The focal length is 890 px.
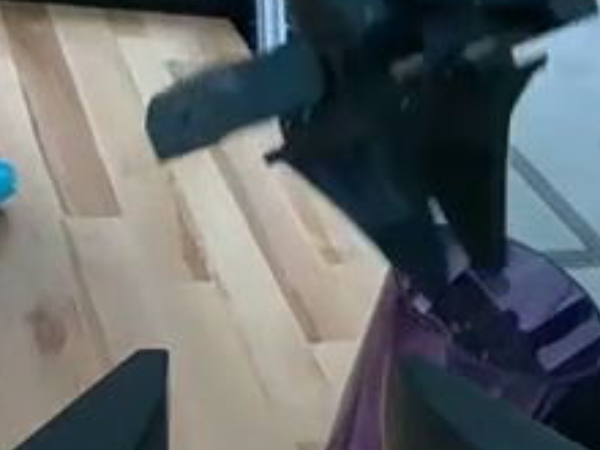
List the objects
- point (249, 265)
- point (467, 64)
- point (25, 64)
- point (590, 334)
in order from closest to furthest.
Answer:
point (467, 64) → point (590, 334) → point (249, 265) → point (25, 64)

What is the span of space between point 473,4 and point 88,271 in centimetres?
32.5

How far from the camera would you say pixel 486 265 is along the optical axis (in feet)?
1.093

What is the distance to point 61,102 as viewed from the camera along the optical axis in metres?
0.678

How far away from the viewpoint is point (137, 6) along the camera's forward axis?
0.843 metres

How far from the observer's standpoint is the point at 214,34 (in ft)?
2.802

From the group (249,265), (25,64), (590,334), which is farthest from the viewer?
(25,64)

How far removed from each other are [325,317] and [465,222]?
0.861 ft

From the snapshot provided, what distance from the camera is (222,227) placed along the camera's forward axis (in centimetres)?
61.4

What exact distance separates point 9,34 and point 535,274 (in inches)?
21.20

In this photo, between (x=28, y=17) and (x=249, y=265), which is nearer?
(x=249, y=265)

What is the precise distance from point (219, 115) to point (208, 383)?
24.1cm

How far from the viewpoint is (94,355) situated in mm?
484

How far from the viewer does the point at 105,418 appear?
0.269 ft

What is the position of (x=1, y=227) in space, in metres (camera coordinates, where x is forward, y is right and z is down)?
(0.540, -0.188, 0.002)

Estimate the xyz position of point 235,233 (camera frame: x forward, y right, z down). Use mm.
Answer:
(613, -46, 6)

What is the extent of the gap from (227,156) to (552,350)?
382 millimetres

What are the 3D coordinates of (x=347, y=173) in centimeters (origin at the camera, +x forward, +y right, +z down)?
(29.3, 1.5, -1.7)

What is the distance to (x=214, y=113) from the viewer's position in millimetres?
292

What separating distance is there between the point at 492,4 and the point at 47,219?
36.3 cm

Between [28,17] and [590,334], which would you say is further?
[28,17]

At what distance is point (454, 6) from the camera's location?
0.947 ft
